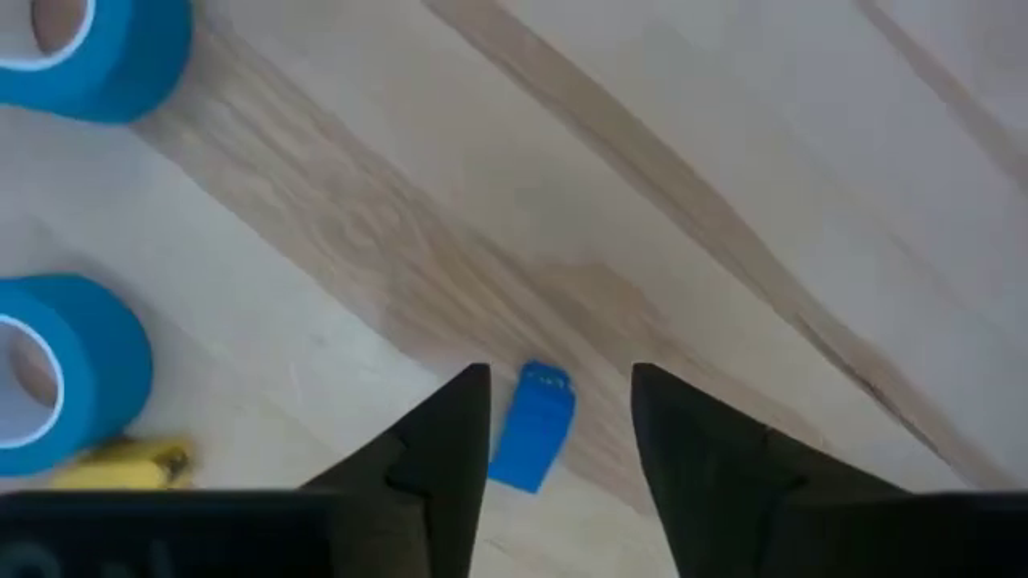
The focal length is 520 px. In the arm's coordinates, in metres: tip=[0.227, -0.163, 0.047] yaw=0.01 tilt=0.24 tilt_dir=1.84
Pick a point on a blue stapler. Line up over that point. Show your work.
Blue stapler: pixel (530, 424)
Where the gripper would land: (561, 331)
Gap right in the image ≈ -0.009 m
Gap up in the image ≈ -0.025 m
Image right, in the arm's axes = (cos(yaw), sin(yaw)) = (cos(0.01), sin(0.01)) = (1.000, 0.010)
Image up, in the arm's axes = (-sin(yaw), cos(yaw)) = (-0.010, 1.000)
Move = gap right × image right + gap up × image up = -0.009 × (1.000, 0.010) + (-0.025) × (-0.010, 1.000) = (-0.009, -0.025) m
New position = tip + move = (0.227, -0.163) + (-0.009, -0.025) = (0.218, -0.188) m
Length of the move = √((-0.009)² + (-0.025)²) = 0.027 m
Lined up before the move (within 0.02 m)? 0.027 ≥ 0.02, so no
